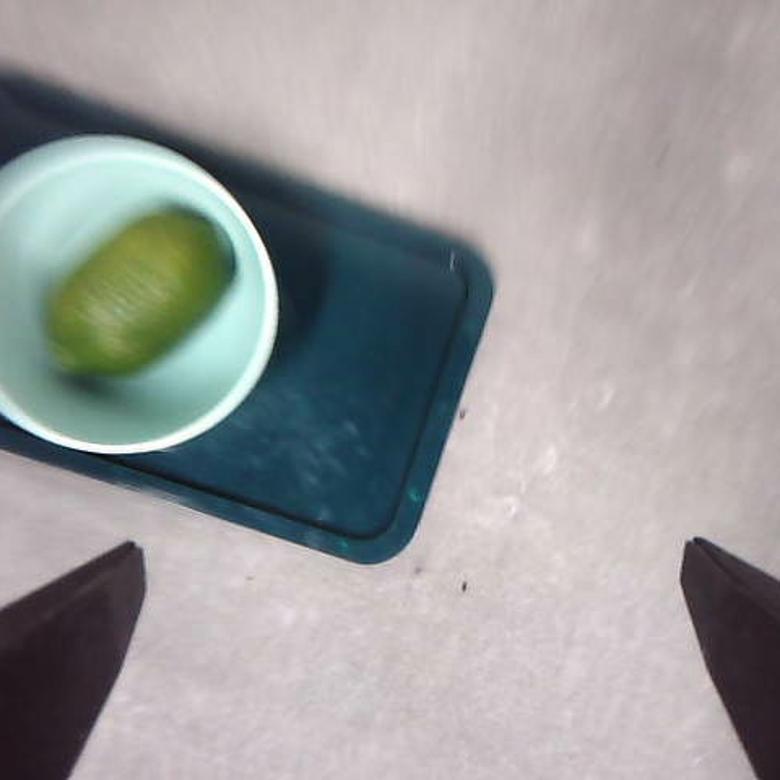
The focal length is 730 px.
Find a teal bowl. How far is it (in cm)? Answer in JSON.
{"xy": [59, 199], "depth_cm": 29.2}
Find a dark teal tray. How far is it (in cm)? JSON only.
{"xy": [322, 463], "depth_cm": 34.8}
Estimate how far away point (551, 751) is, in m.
0.359
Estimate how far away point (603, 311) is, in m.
0.372
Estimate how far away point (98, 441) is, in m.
0.286
